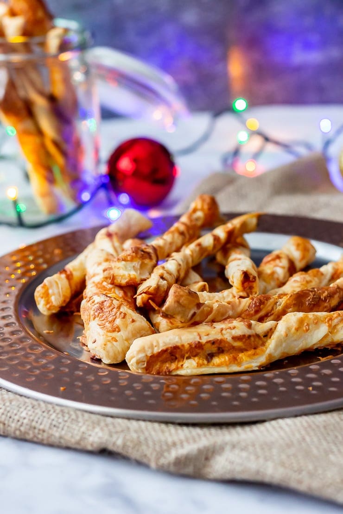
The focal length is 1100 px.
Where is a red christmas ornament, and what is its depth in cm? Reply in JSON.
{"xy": [142, 171], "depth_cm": 99.7}
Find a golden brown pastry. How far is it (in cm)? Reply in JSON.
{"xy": [191, 259], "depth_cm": 79.6}
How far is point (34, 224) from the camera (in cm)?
98.2
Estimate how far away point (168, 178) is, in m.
1.015
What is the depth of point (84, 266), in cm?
79.4
